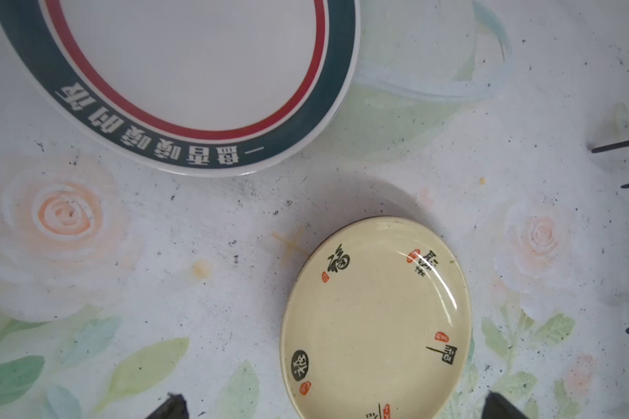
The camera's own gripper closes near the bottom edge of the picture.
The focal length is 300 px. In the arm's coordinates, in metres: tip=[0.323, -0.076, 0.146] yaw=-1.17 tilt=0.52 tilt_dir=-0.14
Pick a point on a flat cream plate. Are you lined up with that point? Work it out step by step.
Flat cream plate: pixel (376, 331)
Where the gripper would land: (289, 327)
Error right in the image ≈ 0.067 m
Error up in the image ≈ -0.015 m
Image right, in the arm's axes = (cos(yaw), sin(yaw)) = (cos(-1.17), sin(-1.17)) = (0.390, -0.921)
Image up, in the arm's axes = (-sin(yaw), cos(yaw)) = (0.921, 0.390)
Move = error right × image right + error up × image up = 0.067 × (0.390, -0.921) + (-0.015) × (0.921, 0.390) = (0.012, -0.068) m
Goal = tip + move = (0.323, -0.076) + (0.012, -0.068) = (0.335, -0.144) m
Length of the move = √(0.012² + (-0.068)²) = 0.069 m
Lined up (within 0.02 m)? 0.069 ≥ 0.02, so no
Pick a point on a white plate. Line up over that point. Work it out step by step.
White plate: pixel (197, 77)
Where the gripper would land: (289, 327)
Error right in the image ≈ -0.052 m
Error up in the image ≈ 0.137 m
Image right, in the arm's axes = (cos(yaw), sin(yaw)) = (cos(-1.17), sin(-1.17)) = (0.390, -0.921)
Image up, in the arm's axes = (-sin(yaw), cos(yaw)) = (0.921, 0.390)
Move = error right × image right + error up × image up = -0.052 × (0.390, -0.921) + 0.137 × (0.921, 0.390) = (0.106, 0.101) m
Goal = tip + move = (0.323, -0.076) + (0.106, 0.101) = (0.429, 0.025) m
Length of the move = √(0.106² + 0.101²) = 0.146 m
Lined up already (within 0.02 m)? 0.146 ≥ 0.02, so no
